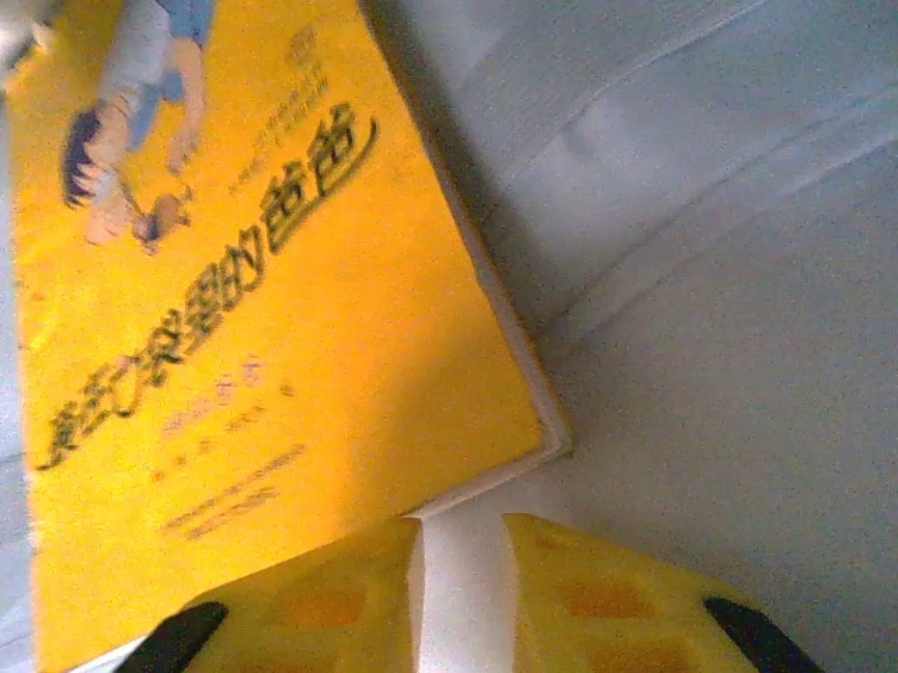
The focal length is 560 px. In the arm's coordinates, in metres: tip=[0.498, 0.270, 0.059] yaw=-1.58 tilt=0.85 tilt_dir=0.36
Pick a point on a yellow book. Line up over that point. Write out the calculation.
Yellow book: pixel (267, 323)
Spot straight below the gripper: (487, 543)
Offset right in the image ≈ -0.039 m
Offset up in the image ≈ 0.044 m
Image right, in the arm's axes = (cos(yaw), sin(yaw)) = (cos(-1.58), sin(-1.58)) = (-0.009, -1.000)
Image up, in the arm's axes = (-sin(yaw), cos(yaw)) = (1.000, -0.009)
Move = offset right × image right + offset up × image up = -0.039 × (-0.009, -1.000) + 0.044 × (1.000, -0.009) = (0.044, 0.039) m
Goal = tip + move = (0.498, 0.270) + (0.044, 0.039) = (0.542, 0.309) m
Length of the move = √(0.044² + 0.039²) = 0.059 m
Lined up before moving (within 0.02 m)? 0.059 ≥ 0.02, so no
